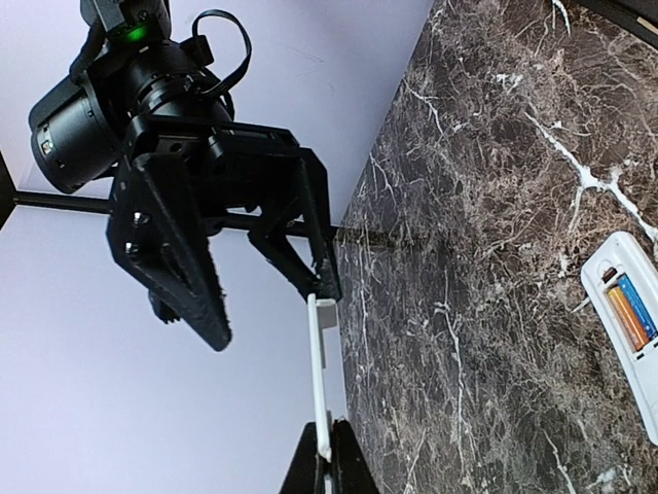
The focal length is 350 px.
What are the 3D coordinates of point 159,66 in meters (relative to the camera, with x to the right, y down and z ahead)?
(-0.097, -0.110, 0.179)

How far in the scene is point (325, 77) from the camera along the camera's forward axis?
0.634 meters

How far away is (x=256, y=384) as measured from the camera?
67.7 cm

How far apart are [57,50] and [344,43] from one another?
0.591 m

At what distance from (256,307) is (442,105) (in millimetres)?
579

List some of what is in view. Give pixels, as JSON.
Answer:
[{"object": "thin white cover", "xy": [318, 380]}]

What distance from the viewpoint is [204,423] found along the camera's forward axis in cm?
60.0

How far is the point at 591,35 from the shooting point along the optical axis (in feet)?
0.613

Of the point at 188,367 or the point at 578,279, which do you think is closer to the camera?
the point at 578,279

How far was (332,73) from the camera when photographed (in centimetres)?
62.8

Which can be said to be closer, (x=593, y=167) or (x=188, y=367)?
(x=593, y=167)

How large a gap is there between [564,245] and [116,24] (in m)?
0.347

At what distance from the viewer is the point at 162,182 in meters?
0.125

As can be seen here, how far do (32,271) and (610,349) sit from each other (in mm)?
1038

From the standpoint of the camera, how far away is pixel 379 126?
2.372 feet

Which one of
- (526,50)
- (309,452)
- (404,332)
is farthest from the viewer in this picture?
(404,332)

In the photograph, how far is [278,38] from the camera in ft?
1.861

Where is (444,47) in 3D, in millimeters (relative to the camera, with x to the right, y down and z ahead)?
(174, -281, 419)
